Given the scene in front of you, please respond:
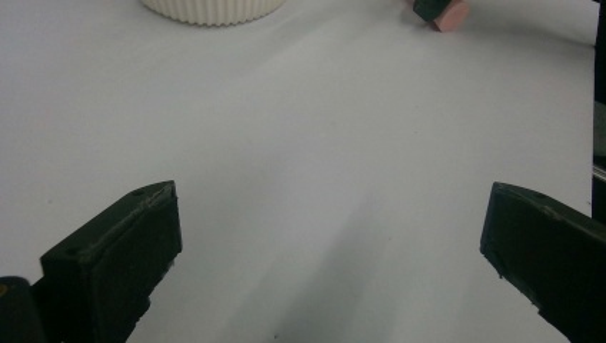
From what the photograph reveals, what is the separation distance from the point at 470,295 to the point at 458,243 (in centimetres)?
2.8

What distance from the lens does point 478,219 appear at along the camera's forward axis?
0.186m

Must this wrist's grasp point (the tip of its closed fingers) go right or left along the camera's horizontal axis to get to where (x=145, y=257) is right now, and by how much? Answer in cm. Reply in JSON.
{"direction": "left", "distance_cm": 4.5}

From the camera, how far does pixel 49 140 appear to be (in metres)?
0.174

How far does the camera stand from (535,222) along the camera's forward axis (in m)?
0.075

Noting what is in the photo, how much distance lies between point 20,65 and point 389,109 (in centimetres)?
25.5

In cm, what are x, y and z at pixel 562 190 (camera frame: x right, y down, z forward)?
(17.7, 1.3, 21.1)

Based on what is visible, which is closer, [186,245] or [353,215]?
[186,245]

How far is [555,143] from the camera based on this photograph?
0.239 m

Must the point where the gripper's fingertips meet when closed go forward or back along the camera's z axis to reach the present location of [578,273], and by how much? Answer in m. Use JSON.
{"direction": "back", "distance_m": 0.047}

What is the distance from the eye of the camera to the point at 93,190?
0.161m

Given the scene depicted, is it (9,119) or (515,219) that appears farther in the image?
(9,119)

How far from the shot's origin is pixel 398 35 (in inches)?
11.77

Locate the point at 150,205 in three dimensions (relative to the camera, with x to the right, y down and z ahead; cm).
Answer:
(-3.6, 0.8, 7.4)

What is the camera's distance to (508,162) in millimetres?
219

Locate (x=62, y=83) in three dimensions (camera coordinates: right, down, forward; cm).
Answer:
(-15.7, -5.8, 20.1)

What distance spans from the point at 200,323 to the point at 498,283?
0.151 m

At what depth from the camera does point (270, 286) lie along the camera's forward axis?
146 millimetres

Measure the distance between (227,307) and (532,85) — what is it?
0.317m

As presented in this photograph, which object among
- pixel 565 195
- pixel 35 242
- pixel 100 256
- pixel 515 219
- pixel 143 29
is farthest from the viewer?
pixel 143 29

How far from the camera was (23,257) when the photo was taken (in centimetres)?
13.8

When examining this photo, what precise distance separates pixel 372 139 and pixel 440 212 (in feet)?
0.210

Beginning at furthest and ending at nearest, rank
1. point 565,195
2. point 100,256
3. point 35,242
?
point 565,195, point 35,242, point 100,256

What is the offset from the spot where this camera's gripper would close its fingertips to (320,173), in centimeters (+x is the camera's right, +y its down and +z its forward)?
(0.1, -0.6, 7.5)

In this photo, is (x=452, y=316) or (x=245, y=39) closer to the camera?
(x=452, y=316)

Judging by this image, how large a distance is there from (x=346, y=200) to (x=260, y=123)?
0.250ft

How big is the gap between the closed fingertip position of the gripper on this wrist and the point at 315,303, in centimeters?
6.2
